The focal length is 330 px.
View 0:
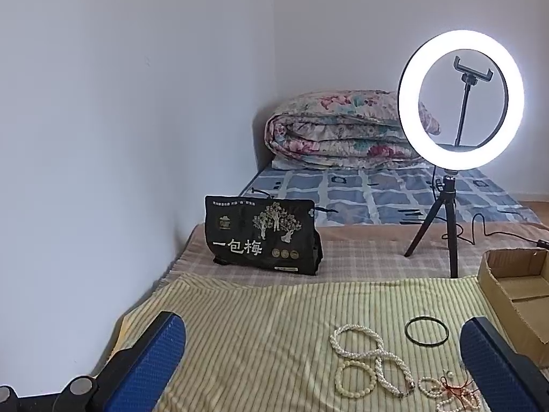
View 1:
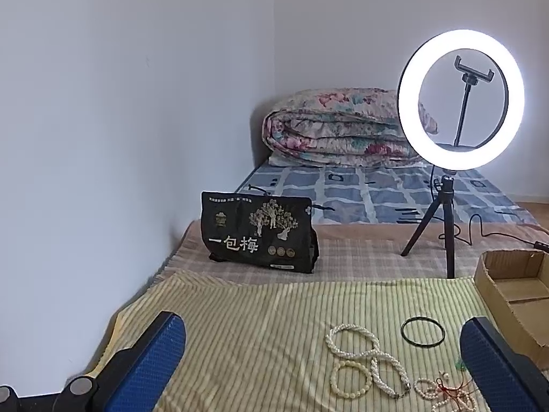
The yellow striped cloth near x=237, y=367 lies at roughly 41.9 cm from the camera.
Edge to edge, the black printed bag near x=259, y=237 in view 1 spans 15.0 cm.
